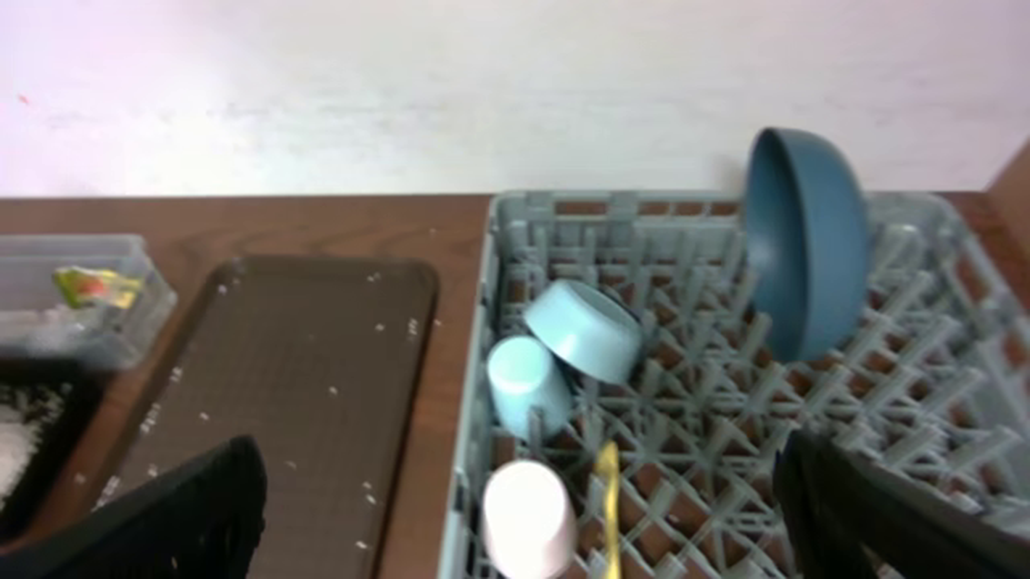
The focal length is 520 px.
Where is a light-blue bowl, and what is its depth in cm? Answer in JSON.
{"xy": [807, 224], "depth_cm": 35.6}
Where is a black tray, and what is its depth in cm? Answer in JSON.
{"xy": [52, 372], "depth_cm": 58.0}
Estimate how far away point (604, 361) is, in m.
0.458
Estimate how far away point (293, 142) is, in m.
0.692
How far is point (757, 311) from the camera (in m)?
0.521
